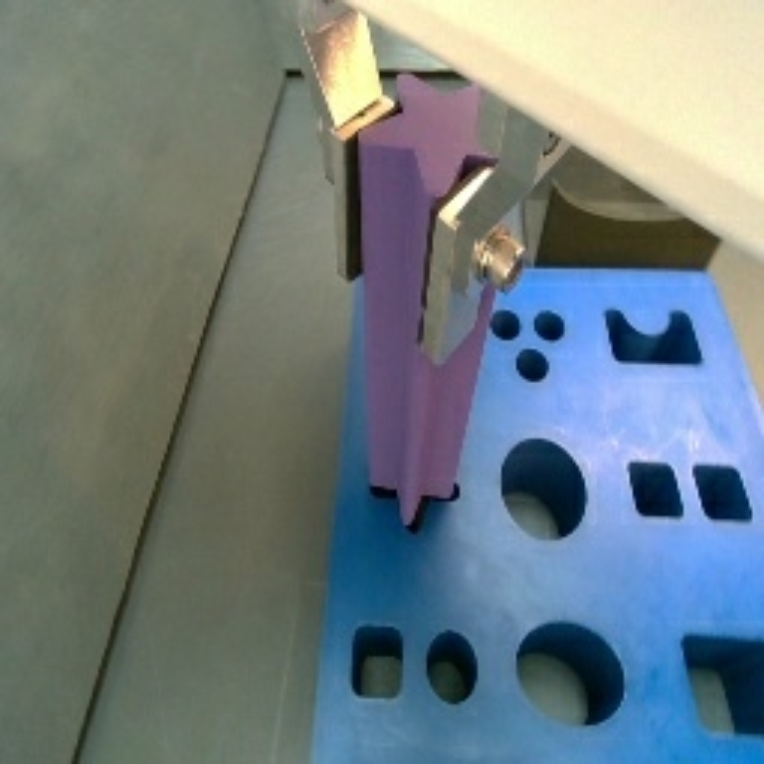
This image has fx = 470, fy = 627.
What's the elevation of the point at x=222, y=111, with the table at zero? 41 millimeters
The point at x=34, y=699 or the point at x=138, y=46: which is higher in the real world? The point at x=138, y=46
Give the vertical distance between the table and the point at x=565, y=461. 45 millimeters
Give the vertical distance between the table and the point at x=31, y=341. 83 millimeters
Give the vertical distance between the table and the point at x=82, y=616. 21 millimeters
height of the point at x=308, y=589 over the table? 0 millimeters
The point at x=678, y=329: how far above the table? 40 millimeters
